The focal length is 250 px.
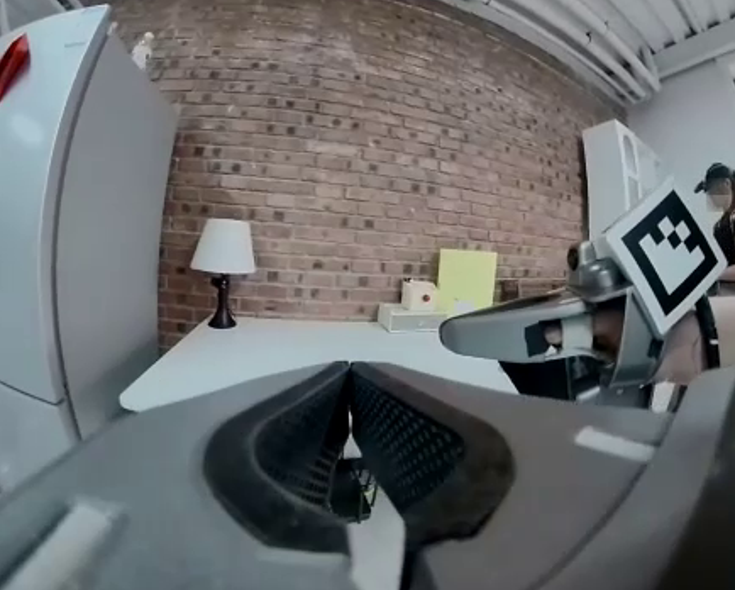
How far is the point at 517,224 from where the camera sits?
122.5 centimetres

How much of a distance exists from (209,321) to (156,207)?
44.2 centimetres

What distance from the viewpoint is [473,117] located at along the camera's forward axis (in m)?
1.049

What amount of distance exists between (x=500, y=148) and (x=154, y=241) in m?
1.623

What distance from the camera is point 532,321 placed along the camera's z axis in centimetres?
14.9

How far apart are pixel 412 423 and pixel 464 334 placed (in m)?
0.112

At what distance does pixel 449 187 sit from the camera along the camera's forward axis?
3.535 ft

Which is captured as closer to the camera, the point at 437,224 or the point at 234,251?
the point at 234,251

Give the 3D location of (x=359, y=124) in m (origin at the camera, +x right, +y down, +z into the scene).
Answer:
(-0.024, -0.708, 0.913)

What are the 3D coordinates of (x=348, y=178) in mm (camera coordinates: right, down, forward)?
(-76, -464, 948)

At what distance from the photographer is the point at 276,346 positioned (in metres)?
0.742

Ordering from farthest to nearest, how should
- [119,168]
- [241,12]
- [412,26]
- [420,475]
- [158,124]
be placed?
[412,26] > [241,12] > [158,124] > [119,168] > [420,475]

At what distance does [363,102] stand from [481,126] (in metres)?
0.639

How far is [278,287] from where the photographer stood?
959 mm

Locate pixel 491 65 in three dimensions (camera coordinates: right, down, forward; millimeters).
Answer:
(757, -1272, 1026)

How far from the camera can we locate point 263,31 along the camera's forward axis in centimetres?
70.1

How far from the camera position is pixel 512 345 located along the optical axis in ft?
0.520

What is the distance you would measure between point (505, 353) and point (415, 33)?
1545 mm

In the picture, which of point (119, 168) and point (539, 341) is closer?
point (539, 341)

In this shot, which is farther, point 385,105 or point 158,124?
point 385,105

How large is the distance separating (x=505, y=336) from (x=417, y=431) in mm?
110

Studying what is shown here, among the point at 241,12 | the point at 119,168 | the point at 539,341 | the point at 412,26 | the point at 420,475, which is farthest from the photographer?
the point at 412,26

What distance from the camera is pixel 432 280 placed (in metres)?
1.133
